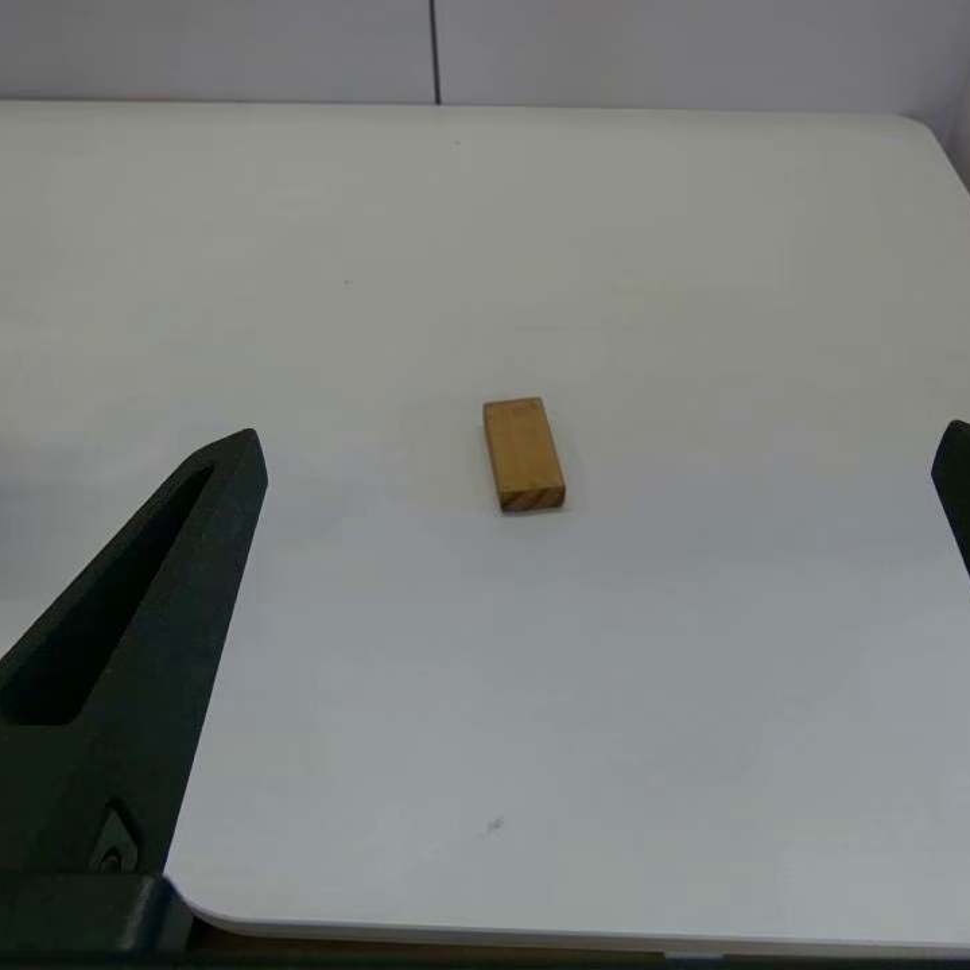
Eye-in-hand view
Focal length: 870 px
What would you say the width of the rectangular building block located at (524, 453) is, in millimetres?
30 mm
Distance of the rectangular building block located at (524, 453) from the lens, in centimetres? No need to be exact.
40 cm
